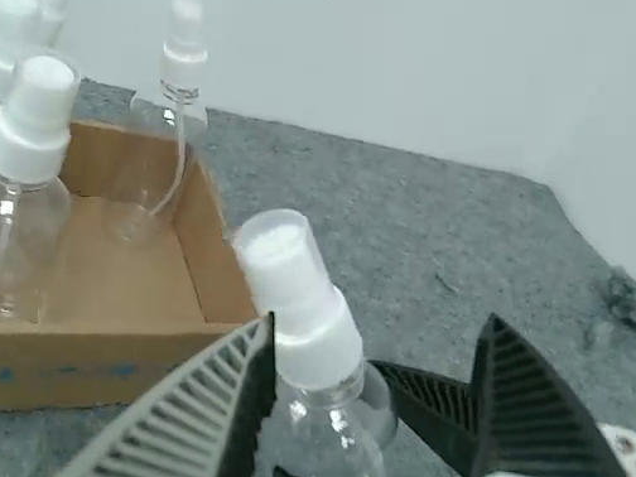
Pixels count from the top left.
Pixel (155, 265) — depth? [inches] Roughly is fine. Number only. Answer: 14
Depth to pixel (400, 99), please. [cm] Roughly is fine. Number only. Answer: 58
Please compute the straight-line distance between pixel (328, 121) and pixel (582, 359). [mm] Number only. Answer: 318
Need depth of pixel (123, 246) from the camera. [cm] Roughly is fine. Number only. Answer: 35
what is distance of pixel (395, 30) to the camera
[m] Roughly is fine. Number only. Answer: 0.52
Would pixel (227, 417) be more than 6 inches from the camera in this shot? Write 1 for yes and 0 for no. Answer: 0
